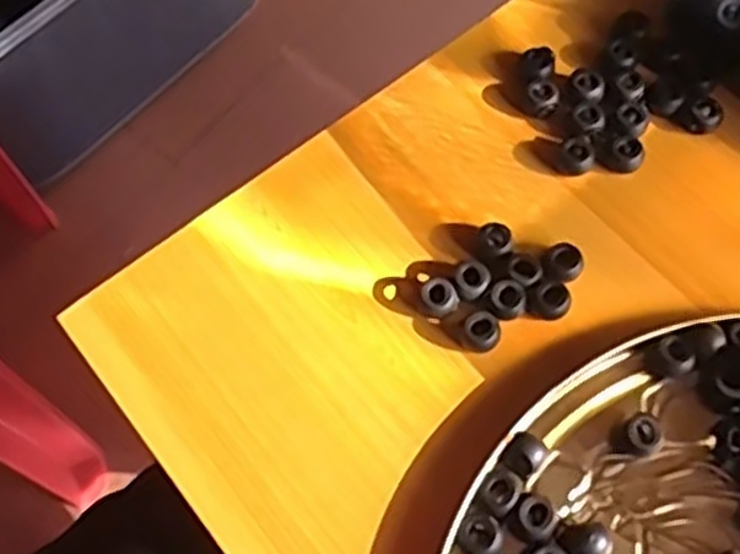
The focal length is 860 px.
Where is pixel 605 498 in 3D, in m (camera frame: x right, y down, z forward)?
(0.093, 0.088, 0.345)

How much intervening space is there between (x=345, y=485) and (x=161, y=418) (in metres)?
0.085

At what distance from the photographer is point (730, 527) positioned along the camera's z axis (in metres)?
0.342

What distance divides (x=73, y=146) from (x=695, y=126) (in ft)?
2.405

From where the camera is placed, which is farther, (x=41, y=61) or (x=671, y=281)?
(x=41, y=61)

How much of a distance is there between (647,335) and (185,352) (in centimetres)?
19.7

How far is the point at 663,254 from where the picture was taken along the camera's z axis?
0.391 metres

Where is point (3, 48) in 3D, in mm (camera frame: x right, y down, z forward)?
(-324, -202, 753)

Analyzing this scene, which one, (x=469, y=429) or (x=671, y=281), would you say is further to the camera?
(x=671, y=281)

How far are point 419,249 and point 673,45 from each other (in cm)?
16.1

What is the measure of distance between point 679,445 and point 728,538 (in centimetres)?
3.9

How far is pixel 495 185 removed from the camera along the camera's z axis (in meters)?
0.406

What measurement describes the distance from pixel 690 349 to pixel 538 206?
9.3cm

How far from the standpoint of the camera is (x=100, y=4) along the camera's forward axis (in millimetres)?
809

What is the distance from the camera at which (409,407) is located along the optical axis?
36.2cm

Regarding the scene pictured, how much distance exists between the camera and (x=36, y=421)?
74.1cm

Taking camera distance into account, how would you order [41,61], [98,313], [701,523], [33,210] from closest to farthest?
1. [701,523]
2. [98,313]
3. [41,61]
4. [33,210]

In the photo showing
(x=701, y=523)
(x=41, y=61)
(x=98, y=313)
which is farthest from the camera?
(x=41, y=61)

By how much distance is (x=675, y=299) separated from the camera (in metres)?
0.383

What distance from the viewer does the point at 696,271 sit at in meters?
0.387

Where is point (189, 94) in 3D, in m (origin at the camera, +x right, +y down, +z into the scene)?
(-0.221, -0.223, 1.049)

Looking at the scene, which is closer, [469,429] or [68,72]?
[469,429]

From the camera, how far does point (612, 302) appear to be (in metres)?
0.382
